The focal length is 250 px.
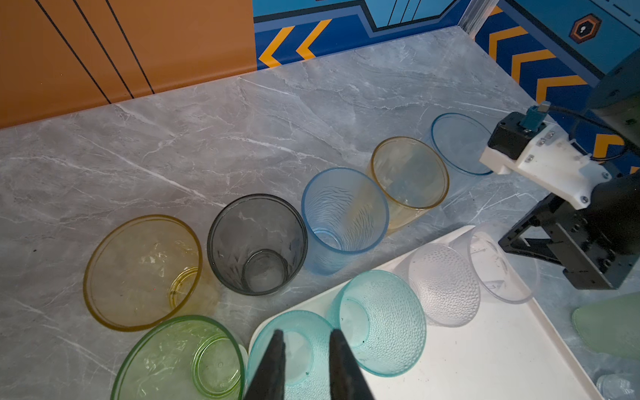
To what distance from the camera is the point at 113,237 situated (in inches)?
7.57

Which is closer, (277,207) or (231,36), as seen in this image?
(277,207)

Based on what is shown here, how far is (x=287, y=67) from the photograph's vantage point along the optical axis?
50.9 cm

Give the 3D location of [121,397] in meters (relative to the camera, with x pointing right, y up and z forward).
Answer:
(-0.128, -0.119, 0.154)

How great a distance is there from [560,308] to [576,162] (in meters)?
0.259

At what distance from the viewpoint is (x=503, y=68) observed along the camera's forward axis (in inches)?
26.29

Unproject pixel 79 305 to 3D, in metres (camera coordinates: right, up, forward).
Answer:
(-0.288, -0.118, 0.284)

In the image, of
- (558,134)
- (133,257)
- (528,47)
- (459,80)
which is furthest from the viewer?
(528,47)

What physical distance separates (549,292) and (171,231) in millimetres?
510

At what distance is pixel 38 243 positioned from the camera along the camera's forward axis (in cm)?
30.3

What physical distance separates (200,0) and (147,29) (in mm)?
92

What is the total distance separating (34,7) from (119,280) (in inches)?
14.30

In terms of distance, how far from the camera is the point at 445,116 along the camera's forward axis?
30.5cm

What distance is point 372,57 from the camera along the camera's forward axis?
1.844ft

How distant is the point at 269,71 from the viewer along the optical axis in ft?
1.627

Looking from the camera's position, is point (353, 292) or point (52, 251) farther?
point (52, 251)

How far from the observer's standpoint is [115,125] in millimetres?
392
